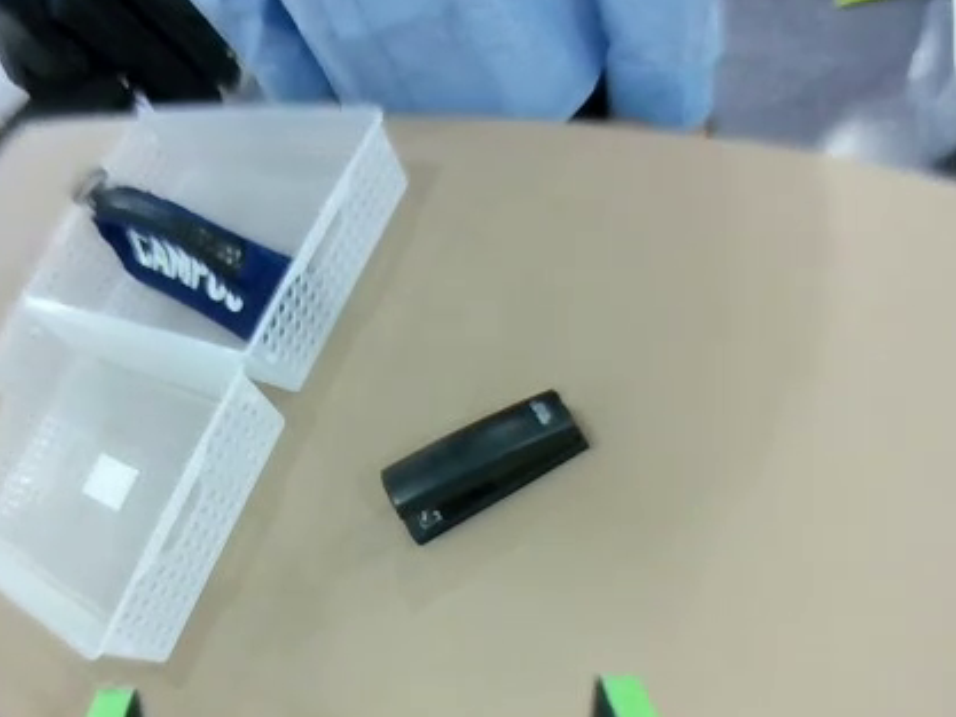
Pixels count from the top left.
So how far away from us is the black stapler seen at (464, 473) in this picture? No need to be exact.
Answer: 46 cm.
How far is the small white sticker seen at (113, 475) from where the picture was taken? No need to be exact.
Answer: 65 cm.
How long do you think the black stapler seen at (464, 473) is? No need to be exact.
Answer: 11 cm.
